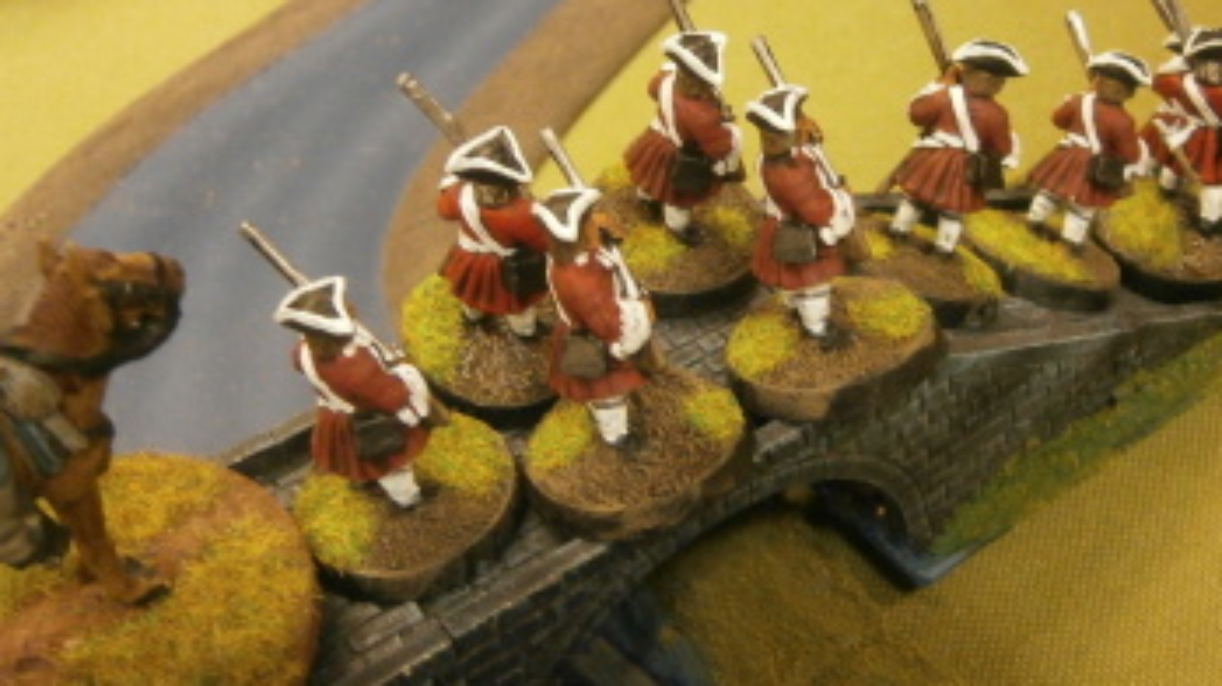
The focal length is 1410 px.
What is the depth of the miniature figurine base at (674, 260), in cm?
18.9
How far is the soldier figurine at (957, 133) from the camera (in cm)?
18.7
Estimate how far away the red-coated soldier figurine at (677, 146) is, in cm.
17.7
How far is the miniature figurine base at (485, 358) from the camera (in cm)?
17.8
